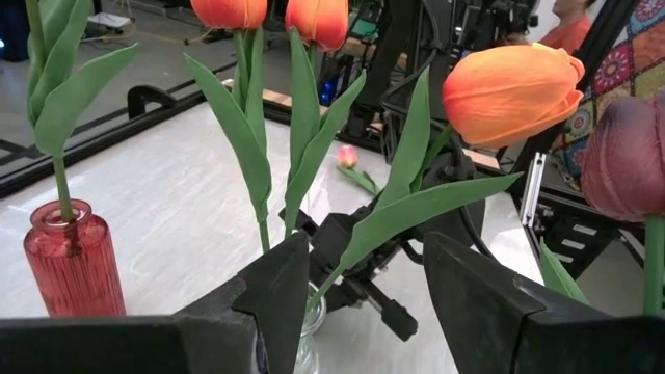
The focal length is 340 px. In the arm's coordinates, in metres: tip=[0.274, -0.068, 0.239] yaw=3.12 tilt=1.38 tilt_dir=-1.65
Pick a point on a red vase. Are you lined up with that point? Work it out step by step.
Red vase: pixel (68, 255)
Spot straight below the gripper: below the image
Offset right in the image ≈ -0.175 m
Offset up in the image ≈ 0.098 m
Image right, in the arm's axes = (cos(yaw), sin(yaw)) = (cos(3.12), sin(3.12)) = (-1.000, 0.022)
Image up, in the arm's axes = (-sin(yaw), cos(yaw)) = (-0.022, -1.000)
Move = offset right * image right + offset up * image up = -0.175 * (-1.000, 0.022) + 0.098 * (-0.022, -1.000) = (0.173, -0.102) m
Target = tip + move = (0.274, -0.068) + (0.173, -0.102) = (0.447, -0.170) m
Length of the move = sqrt(0.173^2 + (-0.102)^2) = 0.201 m
Lined up (within 0.02 m)? 0.201 >= 0.02, so no
